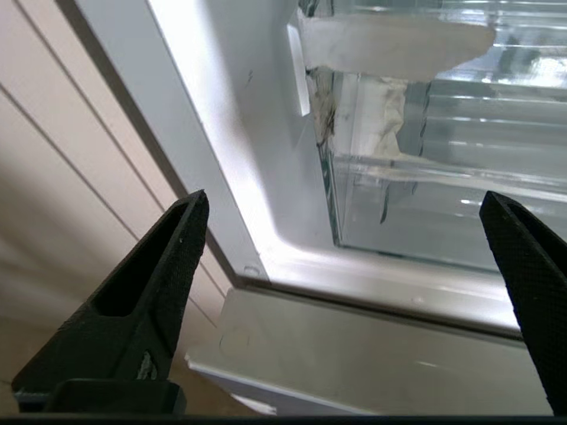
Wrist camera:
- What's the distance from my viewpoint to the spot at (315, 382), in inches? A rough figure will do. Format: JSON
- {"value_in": 10}
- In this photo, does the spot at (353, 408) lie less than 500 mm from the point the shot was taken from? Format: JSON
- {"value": true}
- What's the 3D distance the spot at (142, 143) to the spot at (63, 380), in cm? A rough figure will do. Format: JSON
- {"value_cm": 17}
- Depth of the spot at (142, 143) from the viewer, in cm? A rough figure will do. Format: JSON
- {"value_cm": 22}
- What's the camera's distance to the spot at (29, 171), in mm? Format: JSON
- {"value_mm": 276}
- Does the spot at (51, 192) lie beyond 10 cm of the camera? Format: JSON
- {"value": true}
